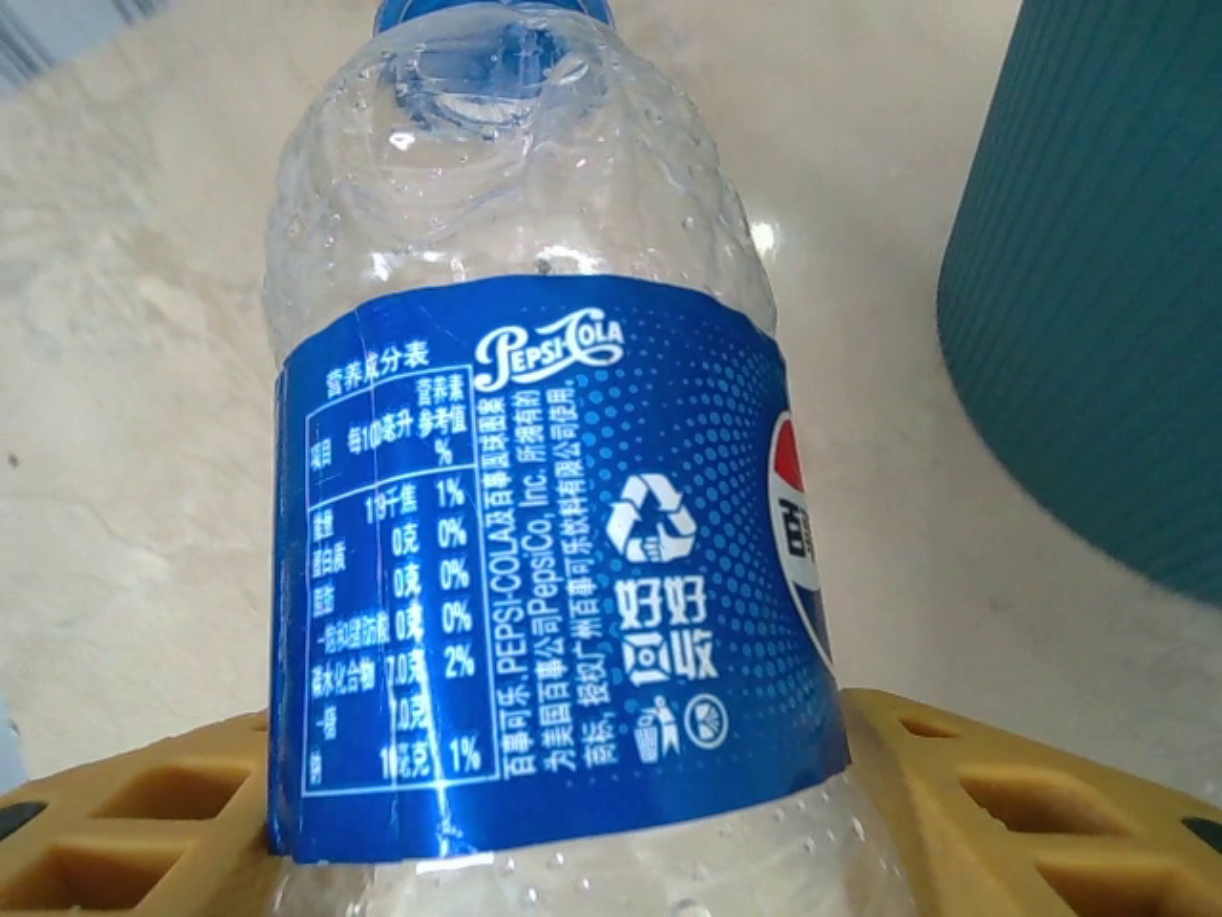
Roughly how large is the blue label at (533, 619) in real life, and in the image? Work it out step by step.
True span ≈ 4.4 cm
Endpoints: (483, 280), (566, 838)
Span in pixels = √((566 − 483)² + (838 − 280)²) = 564 px
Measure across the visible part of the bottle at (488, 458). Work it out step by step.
True span ≈ 5.1 cm
Endpoints: (278, 460), (798, 457)
Span in pixels = √((798 − 278)² + (460 − 457)²) = 520 px
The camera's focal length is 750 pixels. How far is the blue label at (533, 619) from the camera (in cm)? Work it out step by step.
Distance from the camera = focal length × true span / span in pixels = 750 × 4.4 / 564 = 5.9 cm
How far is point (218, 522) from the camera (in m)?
0.261
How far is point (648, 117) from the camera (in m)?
0.079
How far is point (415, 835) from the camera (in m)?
0.052
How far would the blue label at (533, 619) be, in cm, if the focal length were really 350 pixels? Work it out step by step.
Distance from the camera = focal length × true span / span in pixels = 350 × 4.4 / 564 = 2.7 cm
